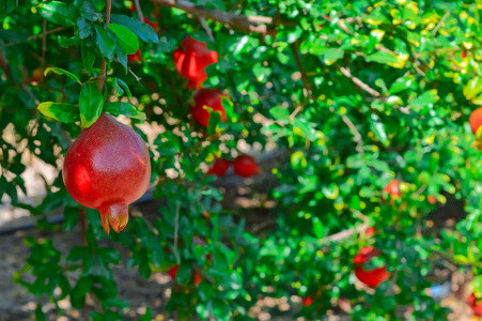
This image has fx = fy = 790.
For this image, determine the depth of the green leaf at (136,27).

77.2 cm.

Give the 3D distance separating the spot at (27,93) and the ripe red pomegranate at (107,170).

47.4 cm.

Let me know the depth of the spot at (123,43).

74.9 cm.

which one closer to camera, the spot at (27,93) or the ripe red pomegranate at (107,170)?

The ripe red pomegranate at (107,170).

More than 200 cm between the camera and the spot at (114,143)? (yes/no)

No.

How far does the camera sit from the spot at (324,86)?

112.5 cm.

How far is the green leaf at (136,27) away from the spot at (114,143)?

12.0 cm.

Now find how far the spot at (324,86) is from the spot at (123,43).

44.0 cm.

